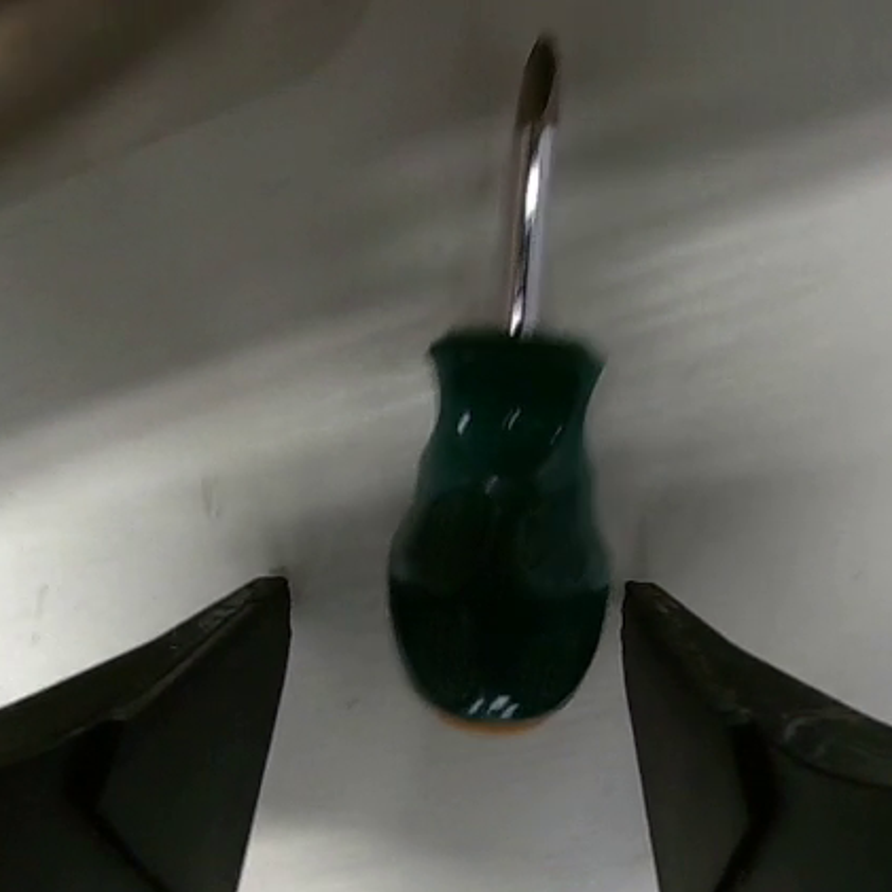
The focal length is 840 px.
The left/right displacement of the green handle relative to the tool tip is 0.8 centimetres to the right.
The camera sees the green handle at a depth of 11.8 centimetres.
